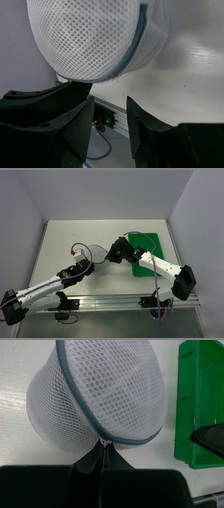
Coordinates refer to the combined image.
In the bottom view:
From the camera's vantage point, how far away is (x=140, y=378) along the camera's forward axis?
134 millimetres

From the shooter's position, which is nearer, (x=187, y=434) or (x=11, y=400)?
(x=11, y=400)

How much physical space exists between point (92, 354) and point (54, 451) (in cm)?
18.9

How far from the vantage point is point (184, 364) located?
0.386 m

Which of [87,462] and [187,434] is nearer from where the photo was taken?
[87,462]

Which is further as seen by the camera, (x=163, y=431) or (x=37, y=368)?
(x=163, y=431)

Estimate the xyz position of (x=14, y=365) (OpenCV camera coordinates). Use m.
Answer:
(-0.154, -0.093, 0.215)

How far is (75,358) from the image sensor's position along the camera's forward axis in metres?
0.098

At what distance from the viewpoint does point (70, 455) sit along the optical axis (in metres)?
0.252

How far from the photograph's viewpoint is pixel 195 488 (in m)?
0.437

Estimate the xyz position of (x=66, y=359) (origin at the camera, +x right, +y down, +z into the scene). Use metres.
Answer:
(-0.032, -0.045, 0.096)

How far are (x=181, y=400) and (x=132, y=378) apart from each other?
313mm

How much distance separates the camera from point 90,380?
103 mm

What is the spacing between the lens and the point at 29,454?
222mm

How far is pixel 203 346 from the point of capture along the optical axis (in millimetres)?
418

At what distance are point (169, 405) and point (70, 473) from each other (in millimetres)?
396

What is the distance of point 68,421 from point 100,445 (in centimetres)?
4.0
